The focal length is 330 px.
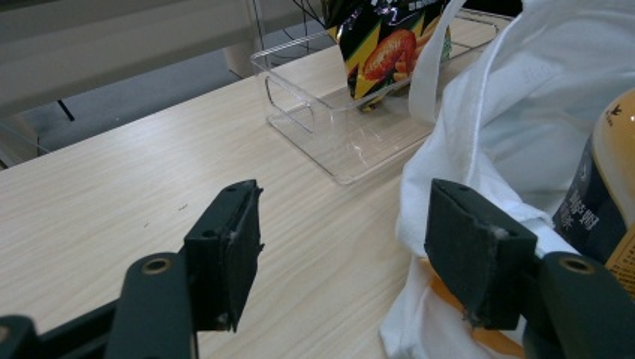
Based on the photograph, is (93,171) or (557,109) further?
(93,171)

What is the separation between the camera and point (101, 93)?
6.323ft

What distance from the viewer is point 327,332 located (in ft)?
0.64

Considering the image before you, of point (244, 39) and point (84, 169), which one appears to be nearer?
point (84, 169)

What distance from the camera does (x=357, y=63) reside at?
0.34m

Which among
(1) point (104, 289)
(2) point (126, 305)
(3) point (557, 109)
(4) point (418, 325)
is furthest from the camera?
(3) point (557, 109)

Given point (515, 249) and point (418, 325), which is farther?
point (418, 325)

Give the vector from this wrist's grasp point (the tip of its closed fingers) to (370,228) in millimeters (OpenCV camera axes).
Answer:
(31, 30, 138)

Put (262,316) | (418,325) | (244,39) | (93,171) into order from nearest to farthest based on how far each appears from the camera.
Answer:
(418,325) → (262,316) → (93,171) → (244,39)

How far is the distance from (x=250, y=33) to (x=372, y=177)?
4.807 feet

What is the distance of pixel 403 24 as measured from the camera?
0.32 metres

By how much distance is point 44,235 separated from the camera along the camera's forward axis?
0.909ft

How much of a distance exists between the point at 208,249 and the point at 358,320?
157 mm

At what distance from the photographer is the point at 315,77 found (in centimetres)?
46.0

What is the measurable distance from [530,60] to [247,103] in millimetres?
305

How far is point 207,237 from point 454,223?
0.06 meters

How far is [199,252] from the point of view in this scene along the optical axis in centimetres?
7.0

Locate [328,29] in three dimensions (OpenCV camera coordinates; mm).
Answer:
(12, -167, 360)

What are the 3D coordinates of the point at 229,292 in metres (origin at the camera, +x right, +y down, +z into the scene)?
(-0.020, 0.025, 0.073)

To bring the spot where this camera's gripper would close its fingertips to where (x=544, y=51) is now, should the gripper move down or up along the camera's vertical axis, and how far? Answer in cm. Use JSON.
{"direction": "up", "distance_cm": 10.4}

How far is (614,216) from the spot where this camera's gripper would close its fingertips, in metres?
0.11

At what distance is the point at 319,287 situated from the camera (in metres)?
0.22

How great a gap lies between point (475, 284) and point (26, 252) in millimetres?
337

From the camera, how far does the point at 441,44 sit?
7.74 inches

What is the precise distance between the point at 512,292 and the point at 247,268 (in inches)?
2.47

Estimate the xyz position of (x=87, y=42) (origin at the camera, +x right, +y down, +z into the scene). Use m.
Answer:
(-0.842, -0.504, 1.182)

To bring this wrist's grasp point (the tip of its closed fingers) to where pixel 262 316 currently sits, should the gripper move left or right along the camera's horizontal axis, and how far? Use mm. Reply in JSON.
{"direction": "left", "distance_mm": 44}
